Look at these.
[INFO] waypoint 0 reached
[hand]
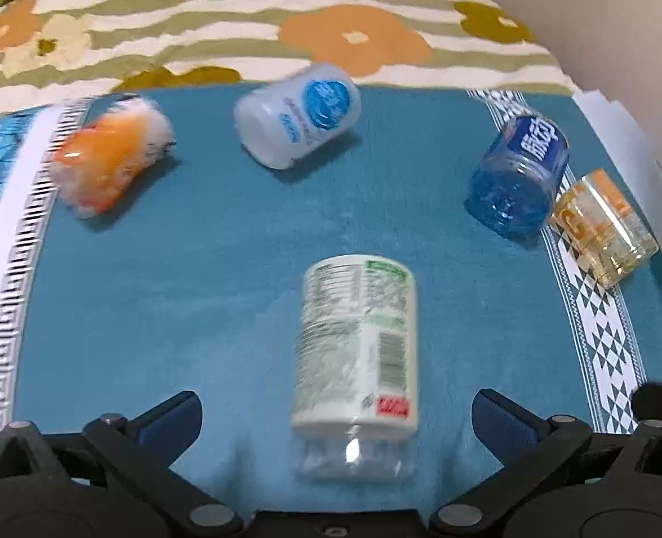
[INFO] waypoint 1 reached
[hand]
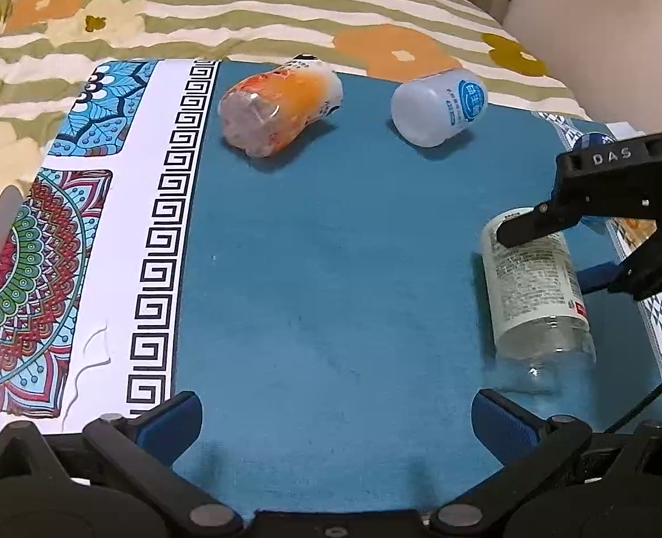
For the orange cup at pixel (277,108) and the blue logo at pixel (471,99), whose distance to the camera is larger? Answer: The blue logo.
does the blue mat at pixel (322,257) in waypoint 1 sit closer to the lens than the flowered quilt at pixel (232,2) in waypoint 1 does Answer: Yes.
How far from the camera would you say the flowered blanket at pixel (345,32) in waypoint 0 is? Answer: 707 mm.
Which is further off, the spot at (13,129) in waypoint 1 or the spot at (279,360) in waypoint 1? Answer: The spot at (13,129) in waypoint 1.
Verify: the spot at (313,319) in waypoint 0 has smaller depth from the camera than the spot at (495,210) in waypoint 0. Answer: Yes.
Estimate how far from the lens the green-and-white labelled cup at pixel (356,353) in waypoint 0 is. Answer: 175 mm.
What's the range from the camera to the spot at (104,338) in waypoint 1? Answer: 206 mm.
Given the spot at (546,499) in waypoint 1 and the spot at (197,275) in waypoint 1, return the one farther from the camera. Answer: The spot at (197,275) in waypoint 1.
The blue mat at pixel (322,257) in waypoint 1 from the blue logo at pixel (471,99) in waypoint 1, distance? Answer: 188 mm.
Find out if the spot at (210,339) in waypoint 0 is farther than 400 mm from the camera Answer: No.
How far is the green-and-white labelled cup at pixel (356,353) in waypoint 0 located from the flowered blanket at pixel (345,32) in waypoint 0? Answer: 719 mm.
